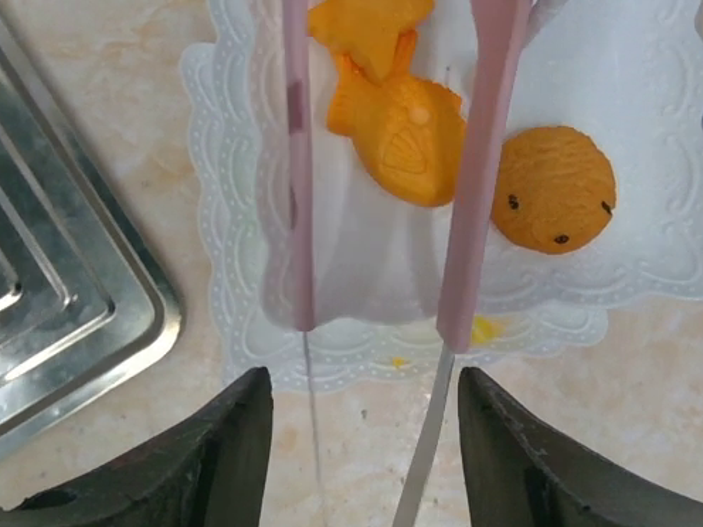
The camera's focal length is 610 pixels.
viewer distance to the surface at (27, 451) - 0.416 m
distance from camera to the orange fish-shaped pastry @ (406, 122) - 0.179 m
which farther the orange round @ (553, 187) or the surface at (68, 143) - the surface at (68, 143)
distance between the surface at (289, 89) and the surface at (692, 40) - 0.127 m
